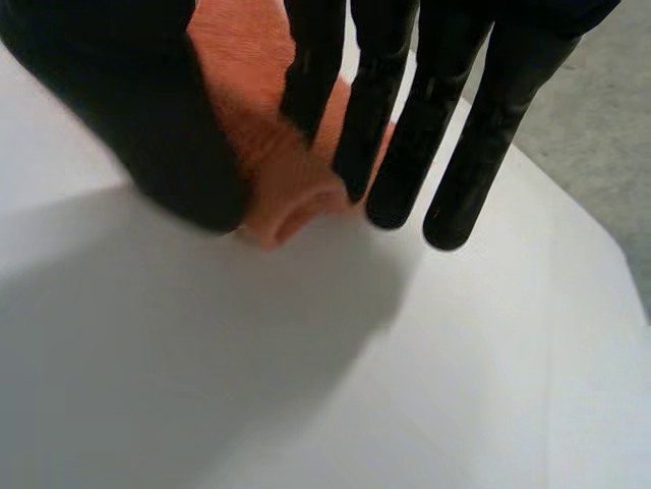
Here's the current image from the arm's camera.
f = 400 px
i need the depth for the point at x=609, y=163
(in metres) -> 0.529 metres from the camera.
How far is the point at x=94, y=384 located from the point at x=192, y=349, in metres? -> It comes to 0.024 metres.
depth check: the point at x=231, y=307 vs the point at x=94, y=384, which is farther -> The point at x=231, y=307, by depth.
